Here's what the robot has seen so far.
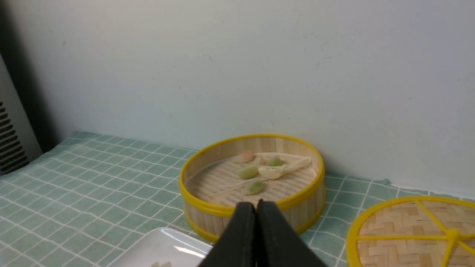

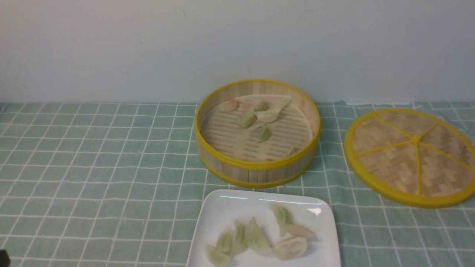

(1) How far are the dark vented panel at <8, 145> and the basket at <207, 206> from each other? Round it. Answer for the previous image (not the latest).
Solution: 82 cm.
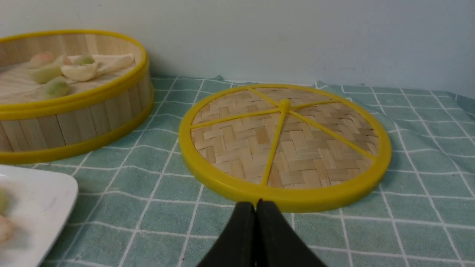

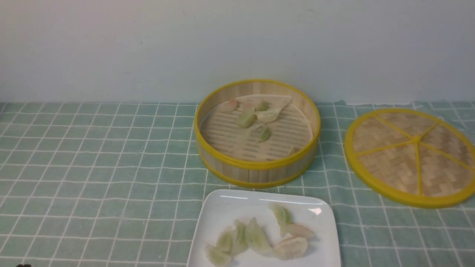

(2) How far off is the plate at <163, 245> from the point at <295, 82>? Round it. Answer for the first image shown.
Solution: 38 cm.
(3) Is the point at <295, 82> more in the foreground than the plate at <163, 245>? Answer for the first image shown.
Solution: Nope.
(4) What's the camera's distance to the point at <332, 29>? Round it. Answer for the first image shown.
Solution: 57 cm.
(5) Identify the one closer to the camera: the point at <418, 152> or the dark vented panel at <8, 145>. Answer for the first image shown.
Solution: The point at <418, 152>.
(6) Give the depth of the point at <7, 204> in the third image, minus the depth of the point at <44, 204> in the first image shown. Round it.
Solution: -43 cm.
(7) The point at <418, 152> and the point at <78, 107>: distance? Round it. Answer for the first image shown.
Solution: 98 cm.
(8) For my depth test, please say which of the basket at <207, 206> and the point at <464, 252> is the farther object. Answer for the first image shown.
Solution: The basket at <207, 206>.
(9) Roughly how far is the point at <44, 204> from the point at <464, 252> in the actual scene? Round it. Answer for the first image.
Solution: 79 cm.
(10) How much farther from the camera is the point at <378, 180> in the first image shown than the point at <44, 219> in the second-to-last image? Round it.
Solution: 34 cm.
